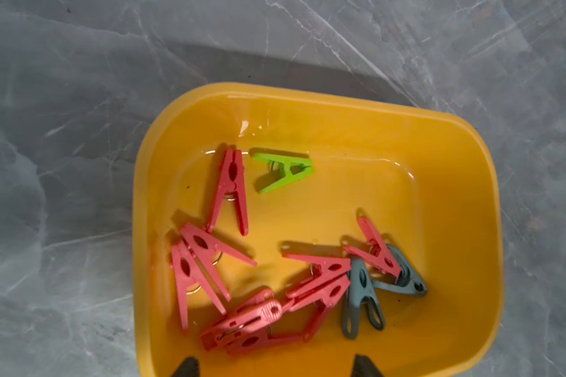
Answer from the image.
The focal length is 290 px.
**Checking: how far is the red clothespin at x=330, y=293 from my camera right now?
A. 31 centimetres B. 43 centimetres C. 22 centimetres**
C

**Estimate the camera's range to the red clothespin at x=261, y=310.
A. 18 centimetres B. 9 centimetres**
A

